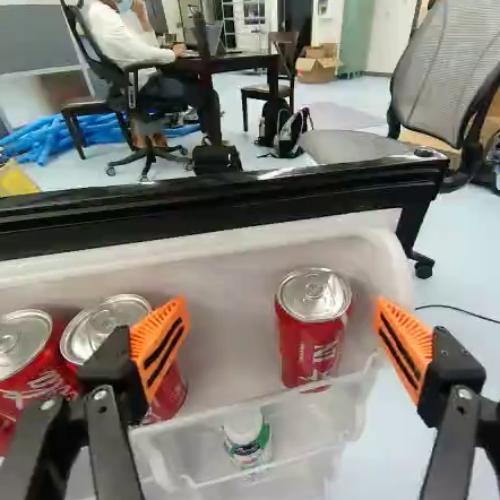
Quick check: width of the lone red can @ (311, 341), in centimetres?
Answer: 5.1 cm.
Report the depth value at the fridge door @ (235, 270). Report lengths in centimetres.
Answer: 20.3 cm.
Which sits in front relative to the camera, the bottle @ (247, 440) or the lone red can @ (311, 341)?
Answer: The lone red can.
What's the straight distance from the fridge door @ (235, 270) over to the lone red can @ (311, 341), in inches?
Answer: 2.9 in.
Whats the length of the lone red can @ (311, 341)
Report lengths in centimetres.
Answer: 8.7 cm.
